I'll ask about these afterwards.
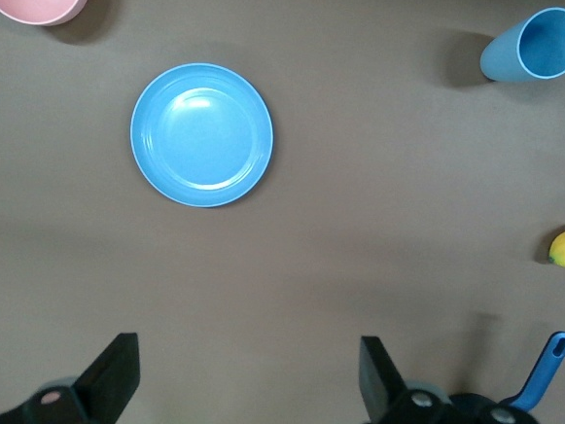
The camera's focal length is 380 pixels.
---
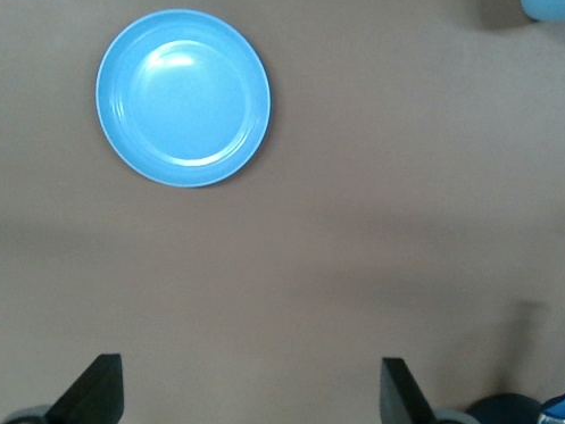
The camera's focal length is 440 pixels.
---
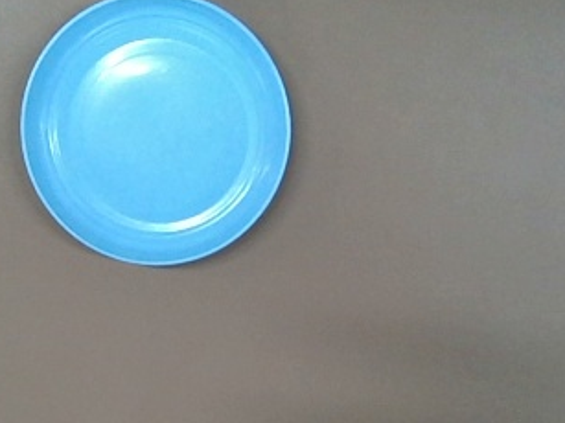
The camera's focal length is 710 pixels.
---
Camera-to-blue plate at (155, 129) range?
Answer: The distance between the camera and the blue plate at (155, 129) comes out to 21.2 inches.
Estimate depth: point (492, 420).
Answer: In this image, the depth of point (492, 420) is roughly 23.5 inches.
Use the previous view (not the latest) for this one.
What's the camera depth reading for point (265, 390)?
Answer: Seen from the camera, point (265, 390) lies at a depth of 24.7 inches.
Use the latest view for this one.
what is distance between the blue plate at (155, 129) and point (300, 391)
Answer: The blue plate at (155, 129) and point (300, 391) are 9.5 inches apart.
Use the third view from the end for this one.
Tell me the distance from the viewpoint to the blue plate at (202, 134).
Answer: Looking through the camera, the blue plate at (202, 134) is about 21.2 inches away.
